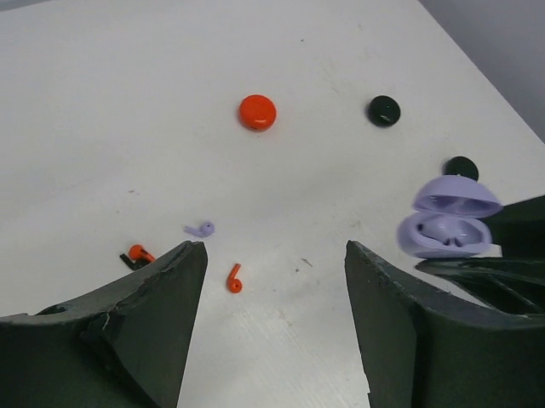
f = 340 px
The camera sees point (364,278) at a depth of 11 cm.
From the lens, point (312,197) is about 43 cm away.
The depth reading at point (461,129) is 53 cm.
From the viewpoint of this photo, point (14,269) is 32 cm away.
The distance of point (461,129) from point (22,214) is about 60 cm.
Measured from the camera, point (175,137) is 41 cm away.
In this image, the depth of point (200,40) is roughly 47 cm.
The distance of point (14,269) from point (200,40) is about 36 cm.
